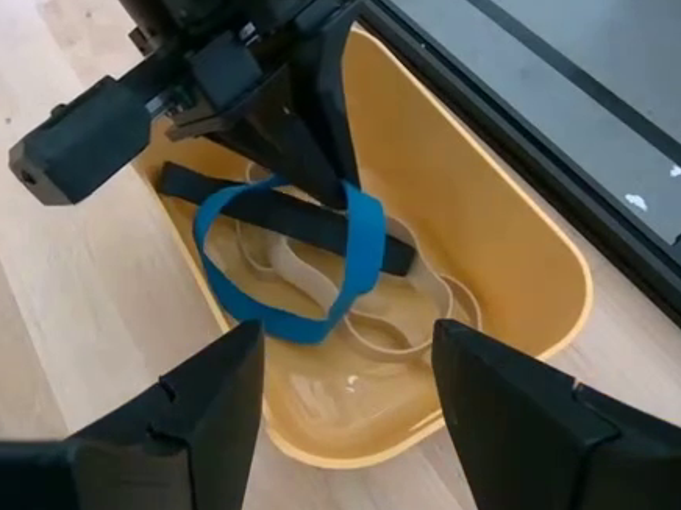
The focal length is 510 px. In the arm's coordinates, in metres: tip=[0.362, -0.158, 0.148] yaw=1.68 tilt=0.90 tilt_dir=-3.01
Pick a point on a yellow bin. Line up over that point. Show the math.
Yellow bin: at (352, 407)
Going straight down, the gripper lands at: (330, 450)
Gap right in the image ≈ 0.012 m
Gap up in the image ≈ 0.024 m
Image right, in the arm's axes = (cos(yaw), sin(yaw)) = (cos(1.68), sin(1.68)) = (-0.109, 0.994)
Image up, in the arm's axes = (-sin(yaw), cos(yaw)) = (-0.994, -0.109)
Move = gap right × image right + gap up × image up = 0.012 × (-0.109, 0.994) + 0.024 × (-0.994, -0.109) = (-0.025, 0.009) m
Goal = tip + move = (0.362, -0.158) + (-0.025, 0.009) = (0.337, -0.149) m
Length of the move = √((-0.025)² + 0.009²) = 0.027 m
Already lined up (within 0.02 m)? 0.027 ≥ 0.02, so no
